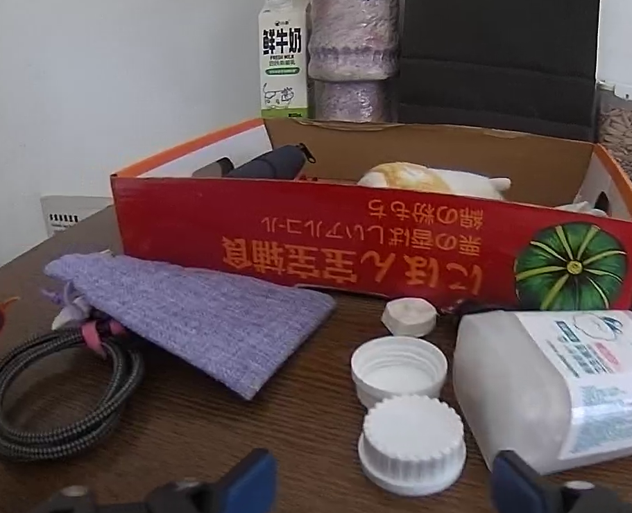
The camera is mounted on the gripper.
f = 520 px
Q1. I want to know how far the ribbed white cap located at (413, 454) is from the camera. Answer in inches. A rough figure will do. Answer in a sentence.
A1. The ribbed white cap located at (413, 454) lies at roughly 7 in from the camera.

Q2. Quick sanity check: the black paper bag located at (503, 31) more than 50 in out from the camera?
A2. nope

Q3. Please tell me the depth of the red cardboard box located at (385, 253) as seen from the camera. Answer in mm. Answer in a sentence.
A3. From the lens, the red cardboard box located at (385, 253) is about 273 mm away.

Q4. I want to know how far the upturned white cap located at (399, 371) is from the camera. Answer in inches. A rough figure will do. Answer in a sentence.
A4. Along the camera's viewing axis, the upturned white cap located at (399, 371) is 8 in out.

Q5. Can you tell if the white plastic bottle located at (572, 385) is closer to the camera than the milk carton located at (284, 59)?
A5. yep

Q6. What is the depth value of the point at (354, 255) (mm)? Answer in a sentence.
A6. From the viewpoint of this photo, the point at (354, 255) is 281 mm away.

